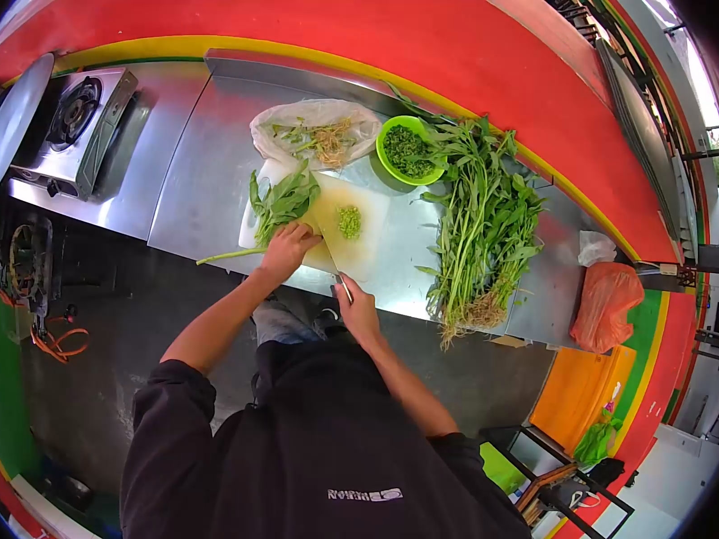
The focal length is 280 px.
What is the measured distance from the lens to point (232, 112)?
0.539m

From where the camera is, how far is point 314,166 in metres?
0.570

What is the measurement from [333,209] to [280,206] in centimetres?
11.6

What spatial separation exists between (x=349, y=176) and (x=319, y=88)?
0.241 metres

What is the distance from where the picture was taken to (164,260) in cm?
106.8

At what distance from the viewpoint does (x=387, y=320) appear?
60.19 inches

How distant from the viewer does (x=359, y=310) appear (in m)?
0.513

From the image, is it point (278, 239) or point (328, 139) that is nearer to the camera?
point (278, 239)

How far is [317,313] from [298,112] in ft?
3.334

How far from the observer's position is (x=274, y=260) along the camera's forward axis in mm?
489

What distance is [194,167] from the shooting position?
52.0 centimetres

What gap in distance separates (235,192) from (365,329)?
0.403m

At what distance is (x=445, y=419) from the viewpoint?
0.381 meters

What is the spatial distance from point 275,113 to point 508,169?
2.225 ft

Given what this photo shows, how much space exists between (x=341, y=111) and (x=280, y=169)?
19.1 cm

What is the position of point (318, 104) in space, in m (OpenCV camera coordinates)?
(-0.090, -0.377, 0.542)

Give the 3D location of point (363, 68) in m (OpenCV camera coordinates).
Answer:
(0.015, -0.446, 0.491)

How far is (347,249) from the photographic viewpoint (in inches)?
23.83

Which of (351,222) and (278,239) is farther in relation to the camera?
(351,222)

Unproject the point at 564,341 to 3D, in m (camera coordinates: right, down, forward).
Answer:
(0.813, 0.279, 0.834)
